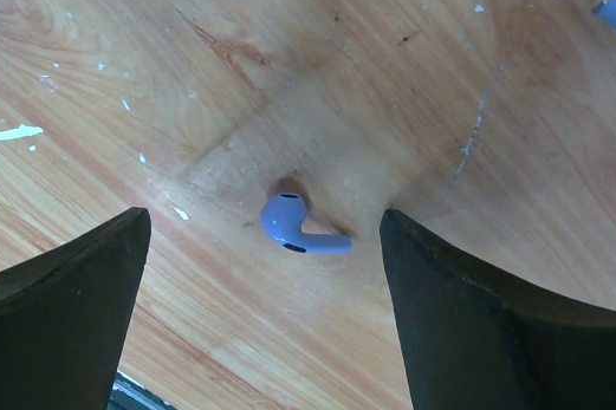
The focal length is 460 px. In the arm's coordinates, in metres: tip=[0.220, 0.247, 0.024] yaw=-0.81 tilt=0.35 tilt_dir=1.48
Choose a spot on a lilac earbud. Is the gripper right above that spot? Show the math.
Lilac earbud: pixel (283, 214)
Spot straight below the gripper: (264, 220)
Offset right in the image ≈ 0.006 m
Offset up in the image ≈ 0.003 m
Image right, in the arm's axes = (cos(yaw), sin(yaw)) = (cos(-0.81), sin(-0.81)) = (0.689, -0.724)
Image up, in the arm's axes = (-sin(yaw), cos(yaw)) = (0.724, 0.689)
Move = offset right × image right + offset up × image up = 0.006 × (0.689, -0.724) + 0.003 × (0.724, 0.689) = (0.006, -0.002) m
Goal = tip + move = (0.220, 0.247) + (0.006, -0.002) = (0.226, 0.245) m
Length of the move = √(0.006² + (-0.002)²) = 0.006 m
Lined up (within 0.02 m)? 0.006 < 0.02, so yes
